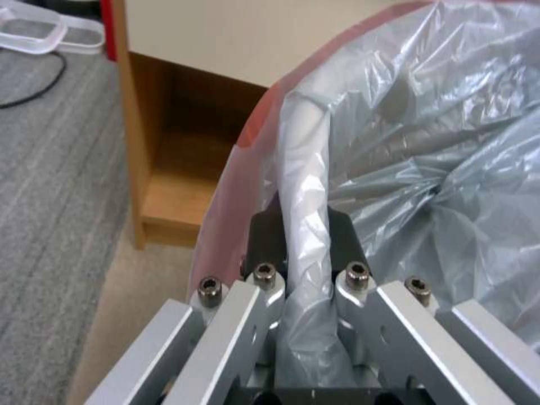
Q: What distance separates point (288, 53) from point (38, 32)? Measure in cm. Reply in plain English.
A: Approximately 80.7 cm.
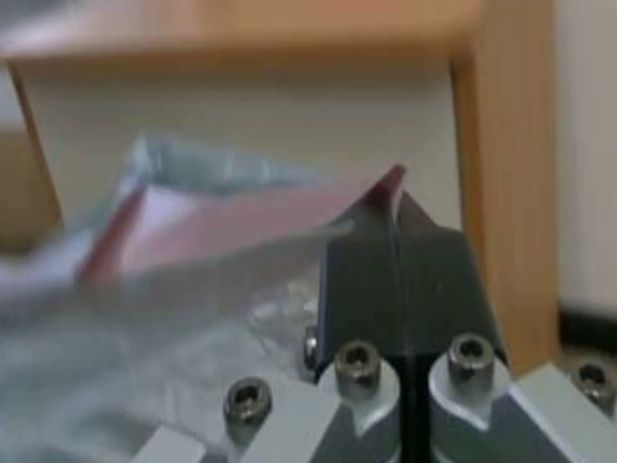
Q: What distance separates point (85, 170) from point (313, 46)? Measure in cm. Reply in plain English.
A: Approximately 25.9 cm.
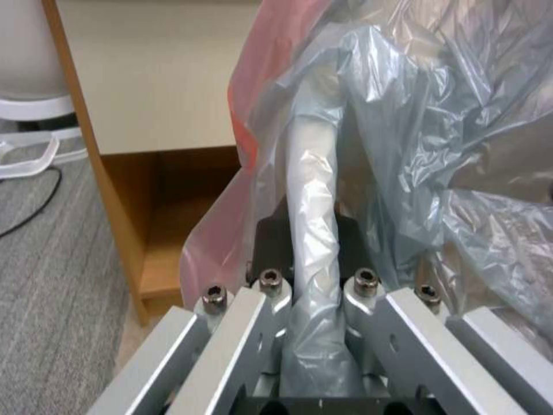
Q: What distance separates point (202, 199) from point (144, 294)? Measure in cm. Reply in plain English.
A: Approximately 21.3 cm.
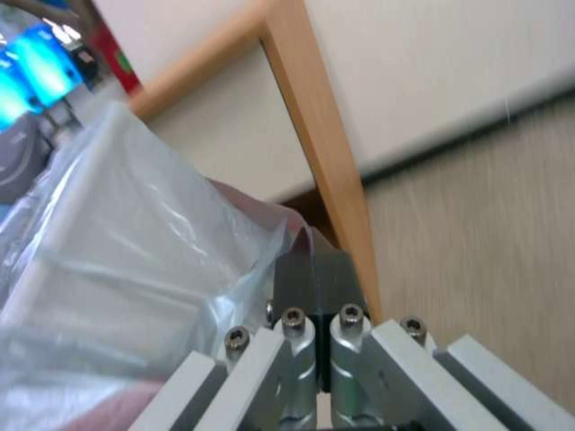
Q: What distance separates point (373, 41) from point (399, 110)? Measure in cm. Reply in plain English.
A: Approximately 15.0 cm.
